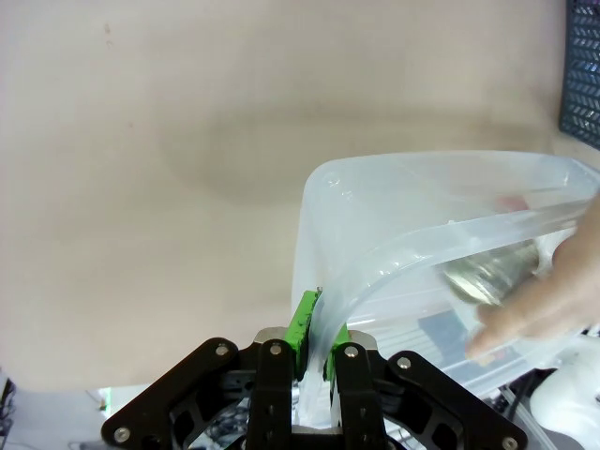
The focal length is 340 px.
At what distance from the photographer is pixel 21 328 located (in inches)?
12.52

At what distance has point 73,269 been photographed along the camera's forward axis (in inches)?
12.14

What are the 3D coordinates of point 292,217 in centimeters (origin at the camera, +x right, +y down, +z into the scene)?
(-0.7, -1.3, 35.2)

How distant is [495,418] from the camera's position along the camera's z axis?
2.93 inches

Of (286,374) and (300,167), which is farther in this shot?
(300,167)

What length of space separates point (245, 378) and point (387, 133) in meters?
0.295

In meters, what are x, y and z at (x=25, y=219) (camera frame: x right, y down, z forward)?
(-0.281, -0.010, 0.268)

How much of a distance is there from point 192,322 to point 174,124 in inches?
9.00

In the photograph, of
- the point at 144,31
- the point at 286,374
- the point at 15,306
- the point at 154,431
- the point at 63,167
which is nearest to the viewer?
the point at 154,431

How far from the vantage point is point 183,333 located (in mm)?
385

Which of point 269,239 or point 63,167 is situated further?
point 269,239

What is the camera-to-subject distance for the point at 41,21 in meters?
0.192

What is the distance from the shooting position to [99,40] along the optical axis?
0.221m

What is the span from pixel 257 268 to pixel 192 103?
0.186m

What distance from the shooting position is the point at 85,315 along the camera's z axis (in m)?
0.338

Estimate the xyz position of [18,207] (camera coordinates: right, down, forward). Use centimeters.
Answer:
(-28.6, -2.3, 26.0)

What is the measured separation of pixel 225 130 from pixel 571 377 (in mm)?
727

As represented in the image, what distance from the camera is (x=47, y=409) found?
1.392m

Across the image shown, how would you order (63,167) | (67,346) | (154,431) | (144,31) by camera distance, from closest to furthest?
(154,431) → (144,31) → (63,167) → (67,346)

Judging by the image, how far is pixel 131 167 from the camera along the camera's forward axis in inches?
11.10

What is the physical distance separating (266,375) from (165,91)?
0.835 ft

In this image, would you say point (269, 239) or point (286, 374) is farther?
point (269, 239)

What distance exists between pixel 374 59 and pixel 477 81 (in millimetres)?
140
